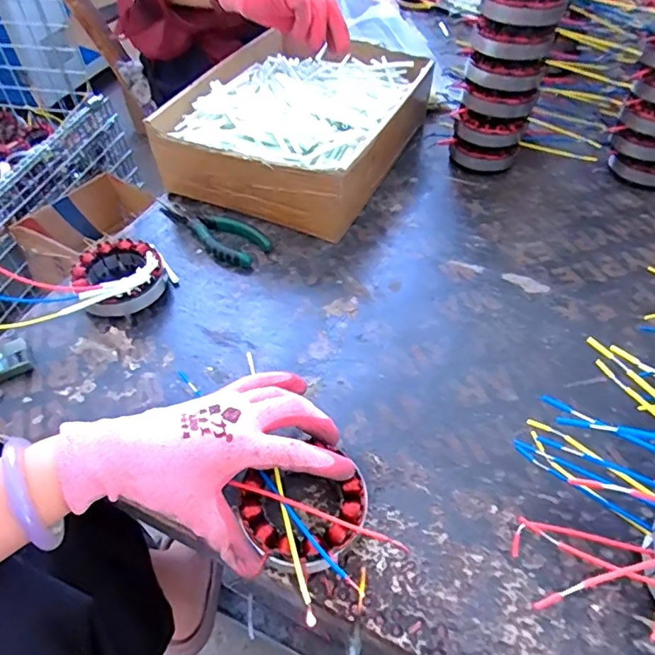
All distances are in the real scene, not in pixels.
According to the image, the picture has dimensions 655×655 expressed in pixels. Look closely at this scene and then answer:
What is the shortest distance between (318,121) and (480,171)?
0.223 m

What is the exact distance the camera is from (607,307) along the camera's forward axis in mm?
508

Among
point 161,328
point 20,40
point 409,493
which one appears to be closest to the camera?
point 409,493

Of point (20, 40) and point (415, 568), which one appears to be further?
point (20, 40)

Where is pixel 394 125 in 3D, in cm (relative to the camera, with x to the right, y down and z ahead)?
(7.6, -23.1, 58.8)

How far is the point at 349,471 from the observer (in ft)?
1.138

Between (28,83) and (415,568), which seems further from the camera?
(28,83)

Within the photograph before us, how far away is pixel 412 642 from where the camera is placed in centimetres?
31.8

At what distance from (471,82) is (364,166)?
0.598ft

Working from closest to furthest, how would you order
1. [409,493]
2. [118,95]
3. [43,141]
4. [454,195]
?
[409,493], [454,195], [43,141], [118,95]

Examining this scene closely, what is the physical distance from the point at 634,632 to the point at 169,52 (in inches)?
41.94

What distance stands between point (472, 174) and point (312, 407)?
1.445ft

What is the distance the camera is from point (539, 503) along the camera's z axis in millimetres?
373

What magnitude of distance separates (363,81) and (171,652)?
75.9cm

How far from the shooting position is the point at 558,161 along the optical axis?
2.196ft

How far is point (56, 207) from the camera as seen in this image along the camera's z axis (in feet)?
3.520

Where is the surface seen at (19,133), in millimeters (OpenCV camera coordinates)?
(-766, -482, 1280)

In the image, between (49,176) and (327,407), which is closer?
(327,407)

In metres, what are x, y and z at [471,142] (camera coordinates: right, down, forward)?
(0.177, -0.228, 0.632)

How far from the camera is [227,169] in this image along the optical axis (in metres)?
0.549

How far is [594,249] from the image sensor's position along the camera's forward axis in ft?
1.861

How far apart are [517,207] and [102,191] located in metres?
0.892

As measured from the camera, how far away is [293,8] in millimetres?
581
